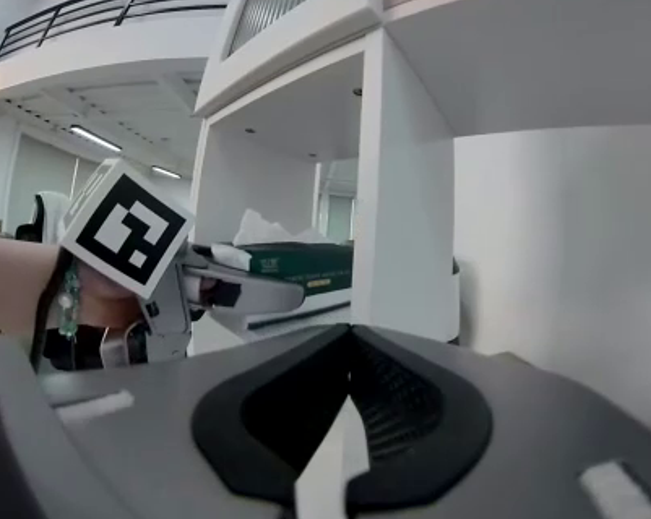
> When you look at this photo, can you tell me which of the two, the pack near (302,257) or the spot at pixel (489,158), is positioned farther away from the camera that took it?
spot at pixel (489,158)
